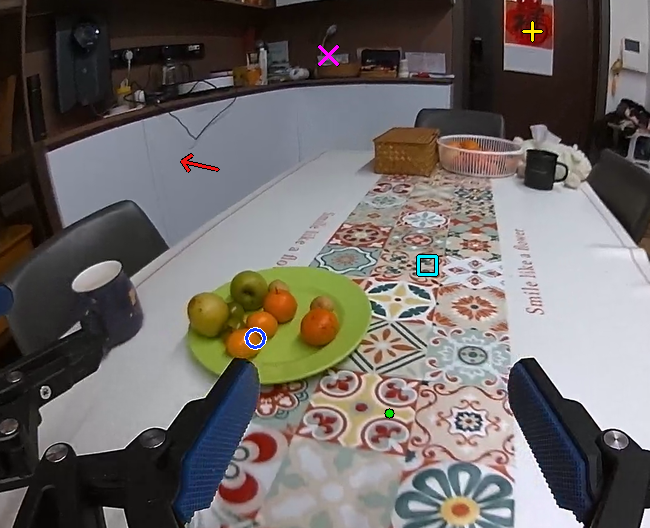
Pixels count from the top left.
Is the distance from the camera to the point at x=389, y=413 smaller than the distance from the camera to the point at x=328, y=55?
Yes.

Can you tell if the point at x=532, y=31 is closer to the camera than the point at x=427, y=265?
No.

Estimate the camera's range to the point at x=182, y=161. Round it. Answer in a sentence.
The camera is 1.3 m from the point at x=182, y=161.

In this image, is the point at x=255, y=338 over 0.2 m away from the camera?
Yes.

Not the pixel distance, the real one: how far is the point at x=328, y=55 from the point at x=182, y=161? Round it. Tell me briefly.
~1.4 m

